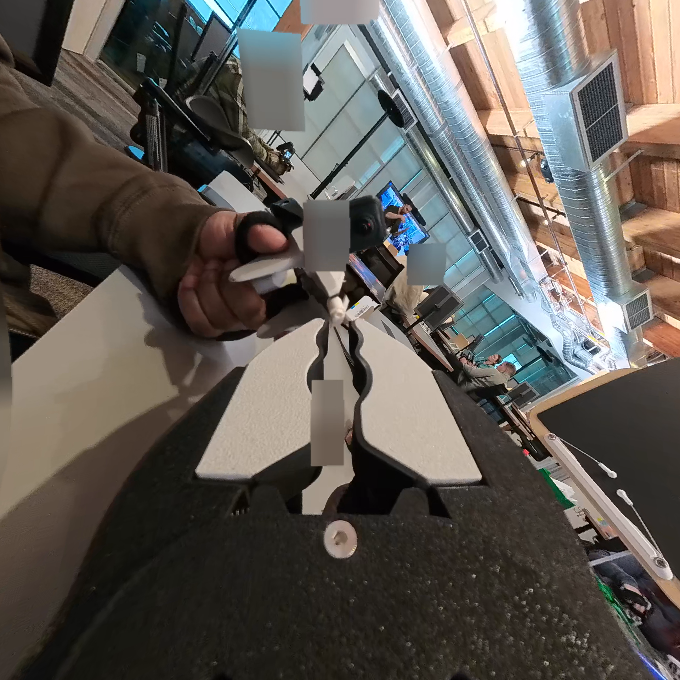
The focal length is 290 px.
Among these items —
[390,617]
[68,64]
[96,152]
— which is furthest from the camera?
[68,64]

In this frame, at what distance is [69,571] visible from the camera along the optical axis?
10.8cm

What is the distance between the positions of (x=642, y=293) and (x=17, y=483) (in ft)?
16.49

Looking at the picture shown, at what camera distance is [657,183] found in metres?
3.00

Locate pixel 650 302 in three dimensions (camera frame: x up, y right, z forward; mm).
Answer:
(468, 3847, 3540)

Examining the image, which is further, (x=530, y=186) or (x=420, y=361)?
(x=530, y=186)

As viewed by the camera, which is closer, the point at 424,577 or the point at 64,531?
the point at 424,577

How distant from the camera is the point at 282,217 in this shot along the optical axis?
0.19 m

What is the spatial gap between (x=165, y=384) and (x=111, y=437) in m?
0.05

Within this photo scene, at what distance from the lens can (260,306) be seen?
20.5 centimetres

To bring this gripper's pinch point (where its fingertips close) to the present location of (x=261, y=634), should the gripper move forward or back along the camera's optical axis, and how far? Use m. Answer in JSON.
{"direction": "back", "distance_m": 0.105}

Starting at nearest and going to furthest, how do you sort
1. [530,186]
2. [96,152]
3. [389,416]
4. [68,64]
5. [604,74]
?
[389,416]
[96,152]
[604,74]
[68,64]
[530,186]

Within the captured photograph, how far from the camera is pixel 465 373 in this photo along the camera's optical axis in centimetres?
399.2

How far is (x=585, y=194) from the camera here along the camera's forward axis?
8.813ft

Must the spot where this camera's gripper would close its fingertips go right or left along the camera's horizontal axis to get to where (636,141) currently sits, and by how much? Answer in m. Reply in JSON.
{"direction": "right", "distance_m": 2.546}

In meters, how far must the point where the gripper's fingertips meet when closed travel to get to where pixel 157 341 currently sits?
0.15

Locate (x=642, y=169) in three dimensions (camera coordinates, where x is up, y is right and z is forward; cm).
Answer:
(180.6, 320.8, 302.7)

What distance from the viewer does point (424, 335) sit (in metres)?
2.93

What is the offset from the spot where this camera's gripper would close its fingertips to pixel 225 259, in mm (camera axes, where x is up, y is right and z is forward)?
(52, -86, 71)

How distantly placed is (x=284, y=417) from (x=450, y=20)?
555.2 cm

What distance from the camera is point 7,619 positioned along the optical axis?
0.09 m

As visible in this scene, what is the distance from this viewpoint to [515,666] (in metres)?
0.04

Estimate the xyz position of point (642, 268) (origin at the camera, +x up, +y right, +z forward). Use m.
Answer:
(0.988, 4.216, 3.970)

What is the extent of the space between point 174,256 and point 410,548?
9.69 inches

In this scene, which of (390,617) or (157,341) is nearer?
(390,617)

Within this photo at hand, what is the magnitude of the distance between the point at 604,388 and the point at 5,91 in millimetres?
859

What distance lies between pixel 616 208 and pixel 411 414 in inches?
160.17
